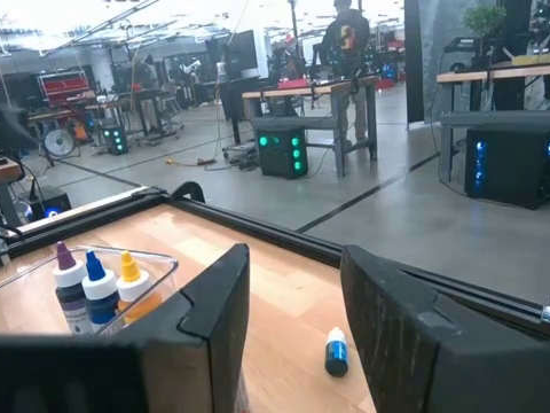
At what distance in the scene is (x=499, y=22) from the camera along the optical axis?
2.359 meters

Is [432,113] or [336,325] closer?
[336,325]

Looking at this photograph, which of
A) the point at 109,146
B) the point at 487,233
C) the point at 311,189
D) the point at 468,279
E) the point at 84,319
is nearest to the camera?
the point at 84,319

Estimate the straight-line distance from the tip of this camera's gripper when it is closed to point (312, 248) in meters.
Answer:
0.392

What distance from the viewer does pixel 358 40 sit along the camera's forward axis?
336.6 centimetres

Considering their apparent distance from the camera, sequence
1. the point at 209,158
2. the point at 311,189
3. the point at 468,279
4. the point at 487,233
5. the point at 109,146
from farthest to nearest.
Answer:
the point at 109,146, the point at 209,158, the point at 311,189, the point at 487,233, the point at 468,279

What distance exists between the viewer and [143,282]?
297 millimetres

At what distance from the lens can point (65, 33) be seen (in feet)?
14.808

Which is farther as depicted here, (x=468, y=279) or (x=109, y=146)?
(x=109, y=146)

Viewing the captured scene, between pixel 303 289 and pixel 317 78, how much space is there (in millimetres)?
3309

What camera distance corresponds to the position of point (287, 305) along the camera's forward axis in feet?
1.317

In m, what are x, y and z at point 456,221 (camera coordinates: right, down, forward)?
(1.129, 0.096, 2.345)

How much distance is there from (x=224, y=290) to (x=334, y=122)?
3388mm

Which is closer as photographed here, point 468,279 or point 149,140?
point 468,279

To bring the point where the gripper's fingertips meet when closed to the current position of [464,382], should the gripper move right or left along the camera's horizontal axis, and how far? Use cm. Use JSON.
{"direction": "right", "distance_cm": 2.2}

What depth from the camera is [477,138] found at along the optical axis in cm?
244.0

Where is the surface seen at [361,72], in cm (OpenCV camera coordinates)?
(80.8, -125.3, 348.5)

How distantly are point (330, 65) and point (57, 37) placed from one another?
3.525 meters

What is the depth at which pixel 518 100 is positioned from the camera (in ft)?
8.489

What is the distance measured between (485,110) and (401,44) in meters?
2.725

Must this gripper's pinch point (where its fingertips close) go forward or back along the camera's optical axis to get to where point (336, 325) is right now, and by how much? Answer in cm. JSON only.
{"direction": "forward", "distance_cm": 25.2}

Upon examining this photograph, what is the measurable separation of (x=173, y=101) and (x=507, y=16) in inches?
158.95

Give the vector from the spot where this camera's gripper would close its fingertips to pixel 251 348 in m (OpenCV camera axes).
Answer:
(-0.028, 0.115, 0.238)

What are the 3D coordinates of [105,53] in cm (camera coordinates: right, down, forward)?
(-224.8, -203.5, 475.9)

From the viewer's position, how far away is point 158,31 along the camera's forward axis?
482.8 cm

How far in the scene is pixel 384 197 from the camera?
2.836 metres

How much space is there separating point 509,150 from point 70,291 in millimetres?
2593
